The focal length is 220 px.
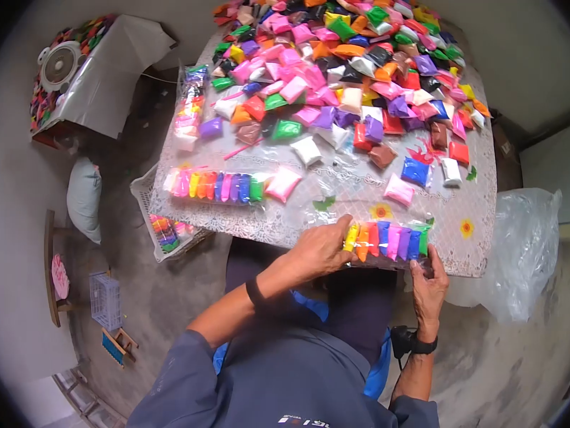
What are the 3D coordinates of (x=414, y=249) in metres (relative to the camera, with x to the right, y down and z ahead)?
(0.255, 0.071, 0.376)

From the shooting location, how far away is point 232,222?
48.4 centimetres

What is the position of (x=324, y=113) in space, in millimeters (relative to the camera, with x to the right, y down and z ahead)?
(82, -213, 427)

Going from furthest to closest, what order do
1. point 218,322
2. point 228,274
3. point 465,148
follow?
point 228,274, point 465,148, point 218,322

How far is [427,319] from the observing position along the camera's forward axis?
0.30 meters

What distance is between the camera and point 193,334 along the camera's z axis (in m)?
0.29

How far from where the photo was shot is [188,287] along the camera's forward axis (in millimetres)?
1133

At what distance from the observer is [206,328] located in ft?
1.01

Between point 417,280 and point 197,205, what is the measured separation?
50.8cm

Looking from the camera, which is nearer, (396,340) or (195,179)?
(396,340)

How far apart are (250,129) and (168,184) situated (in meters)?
0.23

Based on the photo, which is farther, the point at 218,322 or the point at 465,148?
the point at 465,148

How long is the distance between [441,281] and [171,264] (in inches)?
50.74

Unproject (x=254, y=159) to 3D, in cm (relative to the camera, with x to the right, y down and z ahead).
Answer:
(-7.1, -12.3, 48.8)

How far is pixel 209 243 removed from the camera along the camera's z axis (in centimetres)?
112.0

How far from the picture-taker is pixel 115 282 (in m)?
1.21

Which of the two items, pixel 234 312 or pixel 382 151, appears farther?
pixel 382 151

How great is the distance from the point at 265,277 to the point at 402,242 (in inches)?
10.48

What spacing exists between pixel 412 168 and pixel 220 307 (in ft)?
1.51

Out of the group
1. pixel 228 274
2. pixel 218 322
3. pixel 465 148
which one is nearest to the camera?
pixel 218 322

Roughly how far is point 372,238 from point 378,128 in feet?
0.75

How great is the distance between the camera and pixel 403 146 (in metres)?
0.42

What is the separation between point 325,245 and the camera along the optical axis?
0.34 meters
